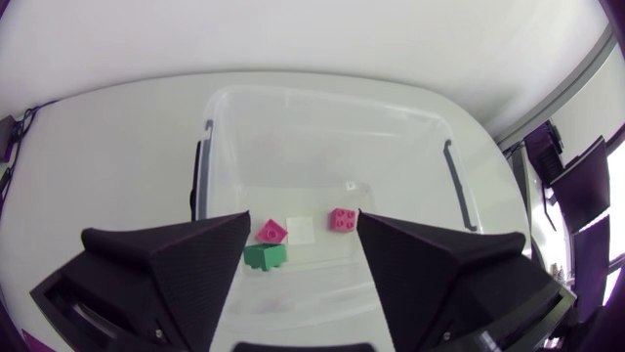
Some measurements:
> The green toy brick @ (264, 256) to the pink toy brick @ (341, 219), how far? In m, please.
Going straight from the green toy brick @ (264, 256) to the pink toy brick @ (341, 219) covers 0.142m.
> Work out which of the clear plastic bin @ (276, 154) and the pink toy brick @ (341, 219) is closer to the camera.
Between the clear plastic bin @ (276, 154) and the pink toy brick @ (341, 219), the one closer to the camera is the clear plastic bin.
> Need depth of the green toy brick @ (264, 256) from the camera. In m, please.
The green toy brick @ (264, 256) sits 0.221m from the camera.
